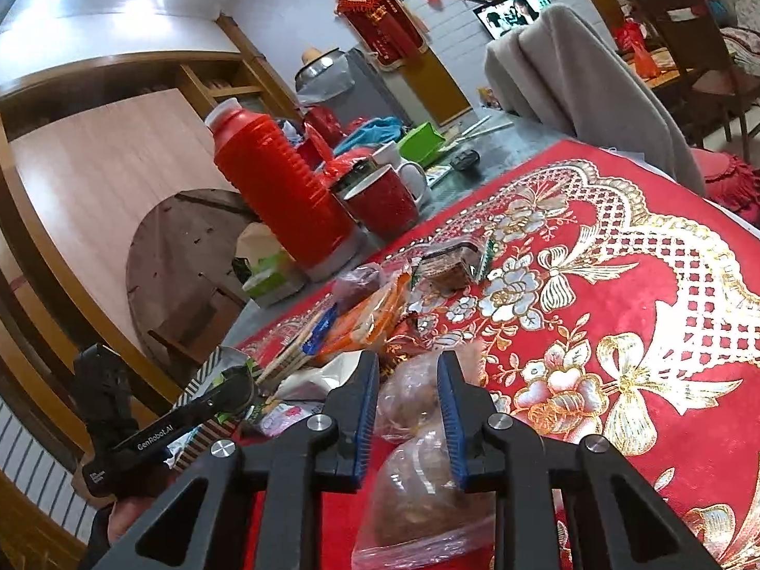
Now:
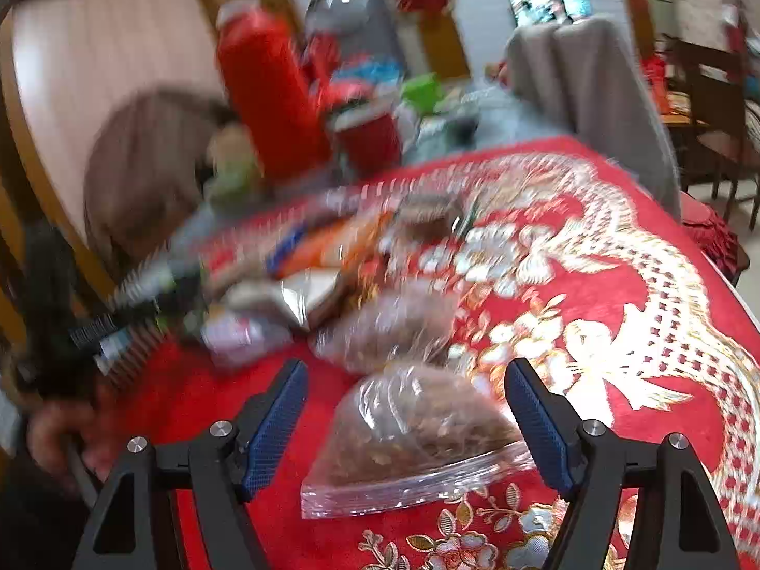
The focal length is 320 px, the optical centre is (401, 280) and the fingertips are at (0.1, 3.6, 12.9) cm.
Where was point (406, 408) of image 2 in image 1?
[431, 468]
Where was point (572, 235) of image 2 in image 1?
[590, 243]
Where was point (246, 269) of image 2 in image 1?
[290, 360]
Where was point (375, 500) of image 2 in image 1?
[420, 555]
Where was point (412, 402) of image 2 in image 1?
[437, 462]
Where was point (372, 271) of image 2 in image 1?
[400, 336]
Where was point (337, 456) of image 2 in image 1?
[379, 522]
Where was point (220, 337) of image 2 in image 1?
[276, 425]
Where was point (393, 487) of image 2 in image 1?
[434, 542]
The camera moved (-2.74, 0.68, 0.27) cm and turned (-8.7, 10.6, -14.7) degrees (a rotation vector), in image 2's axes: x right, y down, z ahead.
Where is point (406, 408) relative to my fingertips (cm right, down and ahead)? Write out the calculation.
Same point in image 1: (431, 468)
Lens distortion: noticeable, but triangulation still works here
Corrected for the turn = (431, 468) rotated by (8.7, -10.6, 14.7) degrees = (332, 404)
Parallax in x = 332 - 406 = -74 px
Pixels from centre = 332 - 401 = -69 px
Depth = (focal length * move right - pixels from centre * move ahead) / parallax = (320 * (-2.74) - (-69) * 0.27) / (-74) = (-876.8 - (-18.63)) / (-74) = -858.17 / (-74) = 11.6 cm
Right of the camera ~ 0.2 cm
Down from the camera ~ 4.9 cm
From the fingertips = (right, down, depth) - fingertips = (0.2, 4.9, 11.6) - (0.1, 3.6, 12.9) = (0.1, 1.3, -1.3) cm
Would the fingertips close on that exact spot? yes
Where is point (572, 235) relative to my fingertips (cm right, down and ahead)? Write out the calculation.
Same point in image 1: (590, 243)
Lens distortion: noticeable, but triangulation still works here
Corrected for the turn = (590, 243) rotated by (8.7, -10.6, 14.7) degrees = (529, 238)
Parallax in x = 529 - 572 = -43 px
Pixels from centre = 529 - 401 = 128 px
Depth = (focal length * move right - pixels from centre * move ahead) / parallax = (320 * (-2.74) - 128 * 0.27) / (-43) = (-876.8 - 34.56) / (-43) = -911.36 / (-43) = 21.2 cm
Right of the camera ~ 12.8 cm
Down from the camera ~ -3.3 cm
From the fingertips = (right, down, depth) - fingertips = (12.8, -3.3, 21.2) - (0.1, 3.6, 12.9) = (12.7, -6.9, 8.3) cm
Would the fingertips close on that exact spot? no
